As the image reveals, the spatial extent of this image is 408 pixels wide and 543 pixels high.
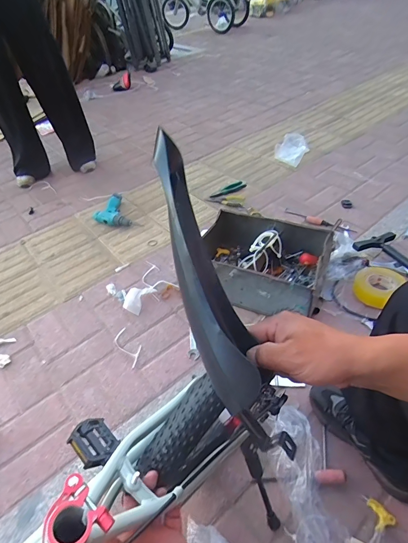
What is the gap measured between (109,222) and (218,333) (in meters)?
1.17

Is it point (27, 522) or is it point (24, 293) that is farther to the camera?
point (24, 293)

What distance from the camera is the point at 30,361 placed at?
975 mm

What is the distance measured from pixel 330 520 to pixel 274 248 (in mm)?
723

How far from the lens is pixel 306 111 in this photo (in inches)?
77.81

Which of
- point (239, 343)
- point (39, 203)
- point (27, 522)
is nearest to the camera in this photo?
point (239, 343)

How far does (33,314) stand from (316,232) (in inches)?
38.59

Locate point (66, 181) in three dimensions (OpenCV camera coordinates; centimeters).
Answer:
(-72.0, -47.3, 170.8)

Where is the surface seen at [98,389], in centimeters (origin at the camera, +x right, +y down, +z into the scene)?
(-28.6, 32.0, 88.7)

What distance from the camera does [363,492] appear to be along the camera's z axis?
27.14 inches

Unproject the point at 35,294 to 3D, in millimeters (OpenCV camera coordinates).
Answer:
(-604, 83, 1169)

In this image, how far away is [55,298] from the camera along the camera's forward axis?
1.15 metres

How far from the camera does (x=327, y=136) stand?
168.9cm

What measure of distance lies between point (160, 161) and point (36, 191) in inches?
58.81

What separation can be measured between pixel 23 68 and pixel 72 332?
126.8cm

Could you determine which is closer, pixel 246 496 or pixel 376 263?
pixel 246 496

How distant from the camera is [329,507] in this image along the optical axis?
0.67 metres

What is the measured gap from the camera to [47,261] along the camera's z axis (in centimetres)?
127.0

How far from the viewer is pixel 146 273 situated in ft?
4.04

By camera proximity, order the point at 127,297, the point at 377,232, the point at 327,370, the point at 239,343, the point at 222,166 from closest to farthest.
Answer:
the point at 327,370
the point at 239,343
the point at 127,297
the point at 377,232
the point at 222,166

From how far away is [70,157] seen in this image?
173.4 centimetres

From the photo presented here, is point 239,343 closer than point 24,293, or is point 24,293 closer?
point 239,343

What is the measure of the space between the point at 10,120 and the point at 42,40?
1.321 feet
